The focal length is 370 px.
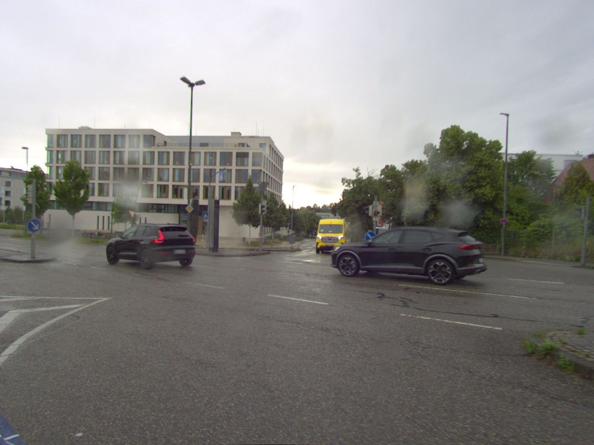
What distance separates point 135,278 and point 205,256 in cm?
255

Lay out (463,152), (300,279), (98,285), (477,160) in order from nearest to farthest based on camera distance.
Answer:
1. (98,285)
2. (300,279)
3. (477,160)
4. (463,152)

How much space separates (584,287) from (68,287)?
13208 mm

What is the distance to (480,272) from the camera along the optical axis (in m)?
9.31

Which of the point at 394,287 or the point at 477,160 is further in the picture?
the point at 477,160

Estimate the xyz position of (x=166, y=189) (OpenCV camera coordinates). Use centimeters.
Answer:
(-2658, -648, 7351)

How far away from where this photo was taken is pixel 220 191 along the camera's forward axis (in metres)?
72.5

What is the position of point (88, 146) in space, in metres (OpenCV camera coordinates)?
(-43.72, -15.49, 74.96)

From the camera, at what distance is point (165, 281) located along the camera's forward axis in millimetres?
10315

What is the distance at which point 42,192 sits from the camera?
133 ft

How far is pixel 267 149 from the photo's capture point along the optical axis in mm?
79065

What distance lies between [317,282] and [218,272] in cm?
402

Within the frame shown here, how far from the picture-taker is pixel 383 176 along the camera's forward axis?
51567 millimetres

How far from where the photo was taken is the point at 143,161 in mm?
73785

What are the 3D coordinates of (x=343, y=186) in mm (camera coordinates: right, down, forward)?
(9582, -7360, 78245)

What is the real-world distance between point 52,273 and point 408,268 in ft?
37.1

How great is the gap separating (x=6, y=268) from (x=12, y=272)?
6.69 ft

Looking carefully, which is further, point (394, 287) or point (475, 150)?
point (475, 150)

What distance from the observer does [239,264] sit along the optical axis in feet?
51.9

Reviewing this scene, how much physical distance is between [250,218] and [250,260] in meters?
23.1

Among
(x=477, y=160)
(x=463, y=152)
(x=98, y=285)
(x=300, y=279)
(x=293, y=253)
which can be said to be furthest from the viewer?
(x=463, y=152)

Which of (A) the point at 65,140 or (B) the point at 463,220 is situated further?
(A) the point at 65,140

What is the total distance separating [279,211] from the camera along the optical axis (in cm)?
5754
